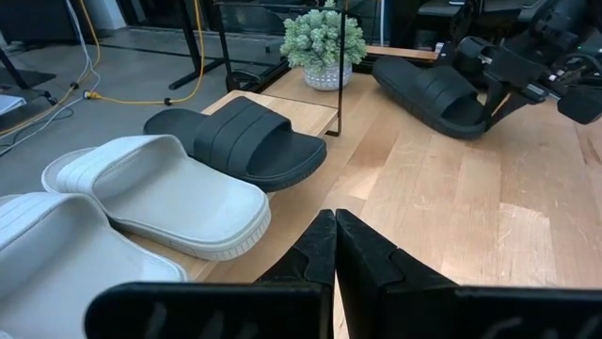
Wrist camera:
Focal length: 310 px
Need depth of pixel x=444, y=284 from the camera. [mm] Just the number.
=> 56
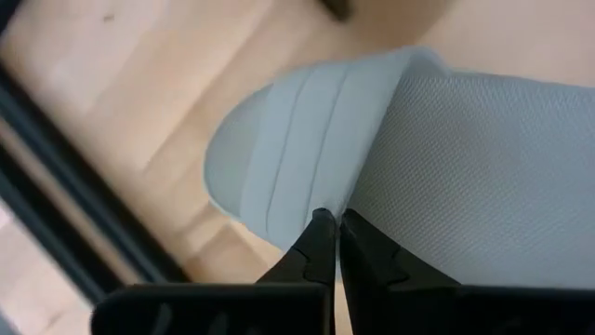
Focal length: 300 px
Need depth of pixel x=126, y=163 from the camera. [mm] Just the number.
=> 234
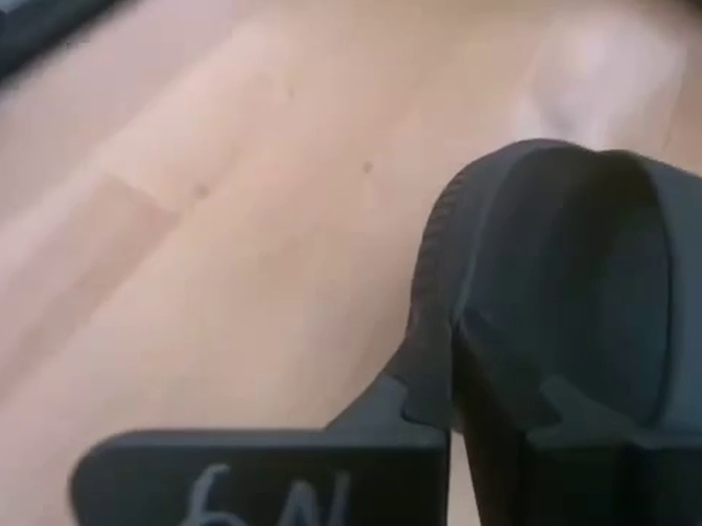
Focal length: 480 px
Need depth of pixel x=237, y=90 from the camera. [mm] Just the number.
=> 224
